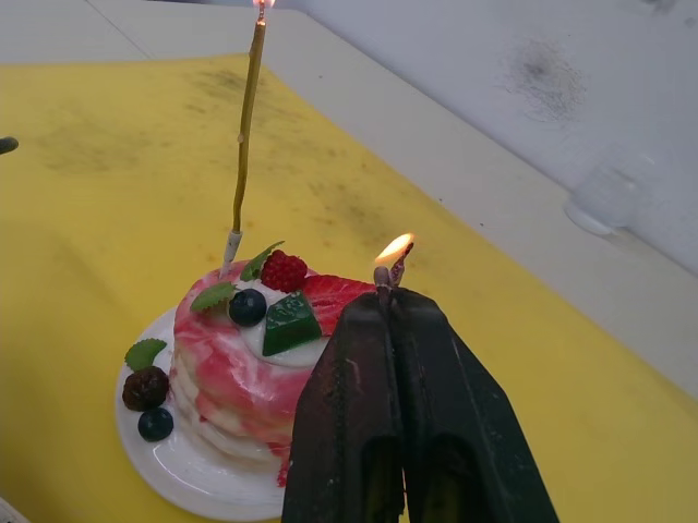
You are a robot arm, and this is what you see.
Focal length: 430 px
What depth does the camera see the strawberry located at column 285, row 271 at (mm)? 174 millimeters
